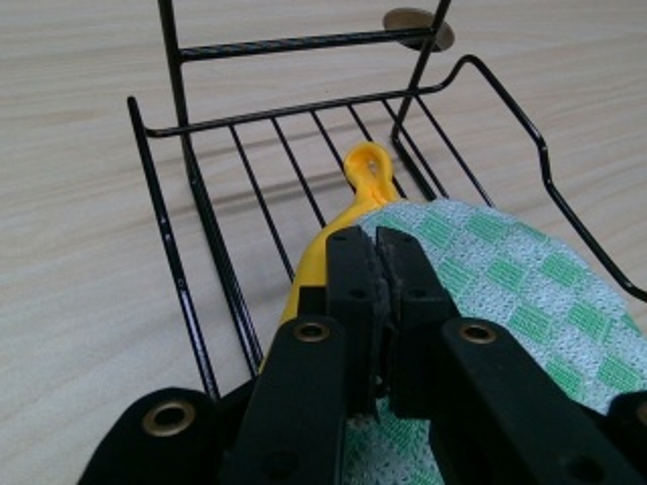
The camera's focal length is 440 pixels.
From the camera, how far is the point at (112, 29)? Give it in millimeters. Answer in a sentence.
Measured from the camera, the point at (112, 29) is 245 mm away.
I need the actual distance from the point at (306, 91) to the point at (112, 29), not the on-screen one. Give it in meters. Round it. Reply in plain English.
Straight-line distance, the point at (306, 91) to the point at (112, 29): 0.11 m.
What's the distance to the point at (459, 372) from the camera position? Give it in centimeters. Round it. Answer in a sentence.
The distance between the lens and the point at (459, 372) is 7 cm.
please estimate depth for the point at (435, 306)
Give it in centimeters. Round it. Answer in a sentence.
Measured from the camera, the point at (435, 306) is 8 cm away.
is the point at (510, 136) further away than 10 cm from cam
Yes
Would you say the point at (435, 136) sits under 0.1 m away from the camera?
No
